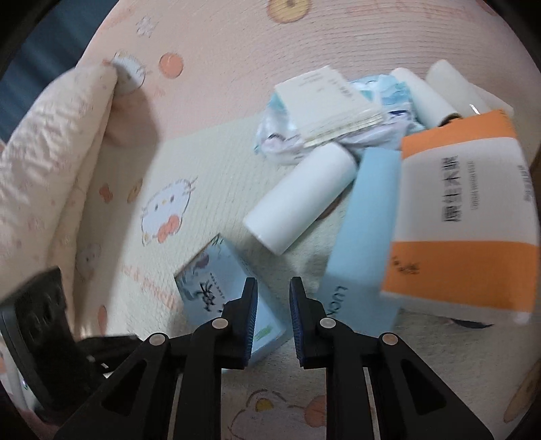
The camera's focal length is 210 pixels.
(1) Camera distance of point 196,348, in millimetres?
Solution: Maybe 63 millimetres.
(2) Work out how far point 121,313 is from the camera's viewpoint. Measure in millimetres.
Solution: It's roughly 260 millimetres from the lens.
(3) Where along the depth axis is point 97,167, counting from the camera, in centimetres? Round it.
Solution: Estimated at 42 centimetres.
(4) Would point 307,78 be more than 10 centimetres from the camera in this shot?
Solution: yes
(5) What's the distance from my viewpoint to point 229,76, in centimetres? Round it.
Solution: It's roughly 28 centimetres from the lens.
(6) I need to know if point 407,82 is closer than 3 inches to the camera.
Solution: no
